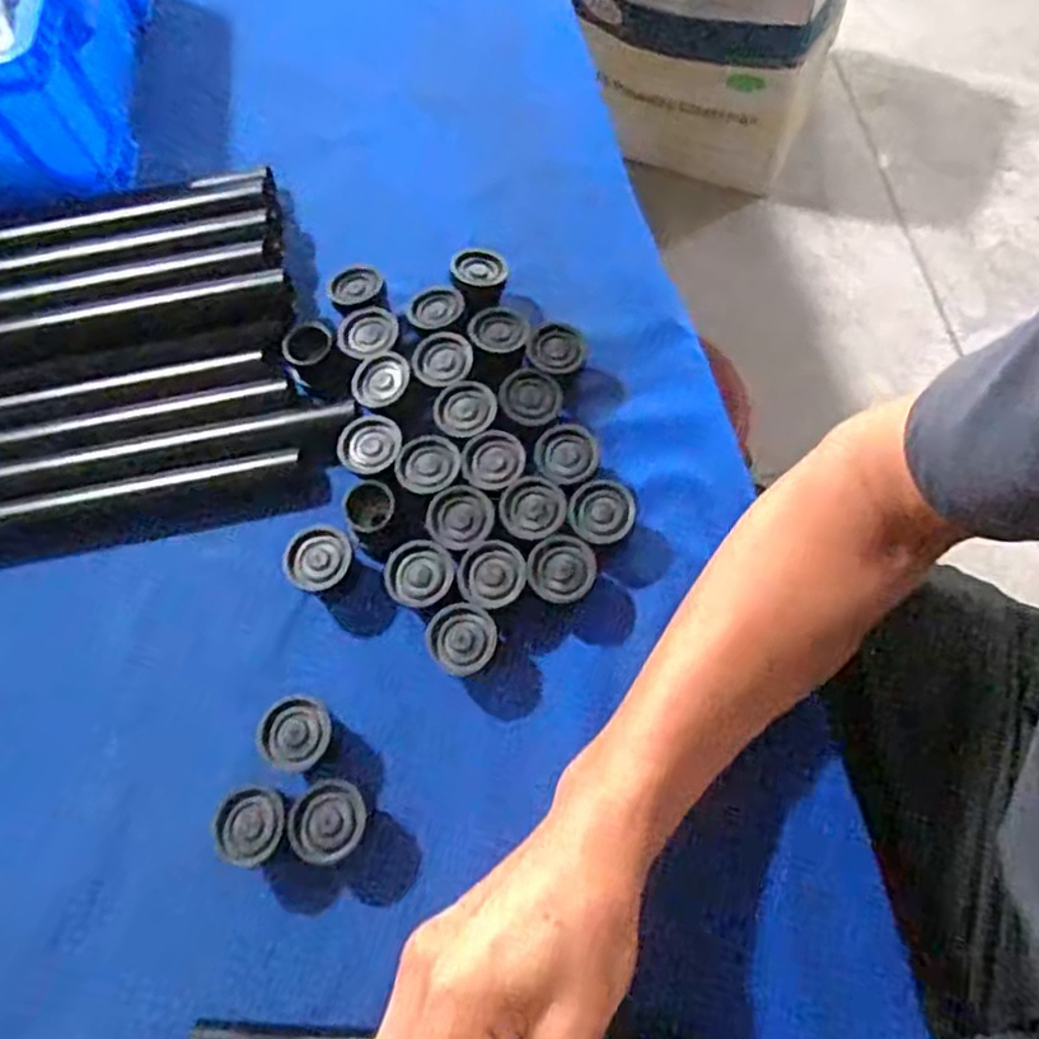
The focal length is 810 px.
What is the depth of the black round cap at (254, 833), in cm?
39.0
